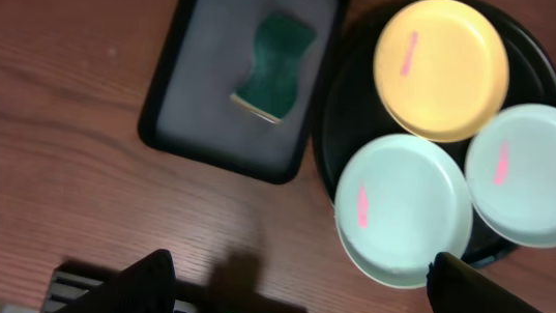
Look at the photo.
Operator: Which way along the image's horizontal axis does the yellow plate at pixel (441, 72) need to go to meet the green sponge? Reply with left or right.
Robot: left
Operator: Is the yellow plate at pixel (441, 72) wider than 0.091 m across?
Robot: Yes
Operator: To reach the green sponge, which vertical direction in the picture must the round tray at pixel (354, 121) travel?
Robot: up
